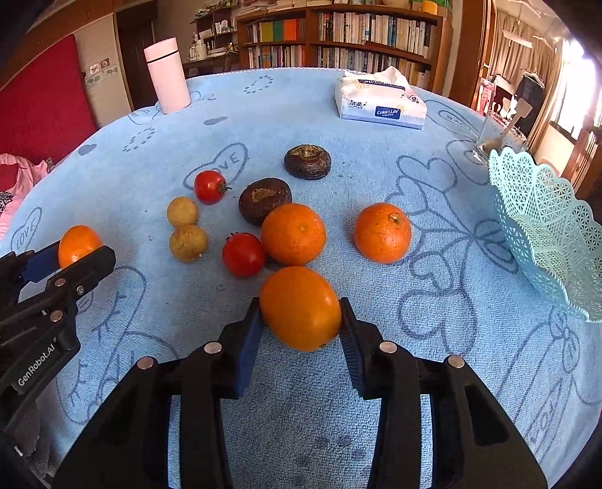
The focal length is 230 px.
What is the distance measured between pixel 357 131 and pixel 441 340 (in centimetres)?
24.4

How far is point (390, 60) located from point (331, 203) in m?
1.259

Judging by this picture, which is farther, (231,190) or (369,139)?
(369,139)

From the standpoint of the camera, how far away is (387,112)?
258 millimetres

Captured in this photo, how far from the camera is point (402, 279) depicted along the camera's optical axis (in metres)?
0.140

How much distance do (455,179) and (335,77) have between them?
310mm

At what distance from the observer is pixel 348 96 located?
0.251 meters

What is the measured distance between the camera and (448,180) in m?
0.201

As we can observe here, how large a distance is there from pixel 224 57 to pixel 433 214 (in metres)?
2.136

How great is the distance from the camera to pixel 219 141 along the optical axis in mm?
245

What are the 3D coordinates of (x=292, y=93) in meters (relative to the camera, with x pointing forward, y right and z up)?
(0.338, -0.009, 0.264)

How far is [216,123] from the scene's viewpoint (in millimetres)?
276

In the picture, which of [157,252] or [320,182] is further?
[320,182]

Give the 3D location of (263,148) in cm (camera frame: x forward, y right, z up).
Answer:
(23.3, -3.8, 10.7)

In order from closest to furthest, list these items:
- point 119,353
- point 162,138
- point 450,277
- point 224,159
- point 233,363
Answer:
point 233,363
point 119,353
point 450,277
point 224,159
point 162,138

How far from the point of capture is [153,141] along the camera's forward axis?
10.18 inches

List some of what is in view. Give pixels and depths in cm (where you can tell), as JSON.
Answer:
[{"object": "basket", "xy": [546, 233]}, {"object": "orange", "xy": [300, 307], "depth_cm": 10.0}]

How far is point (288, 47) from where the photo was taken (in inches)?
47.59
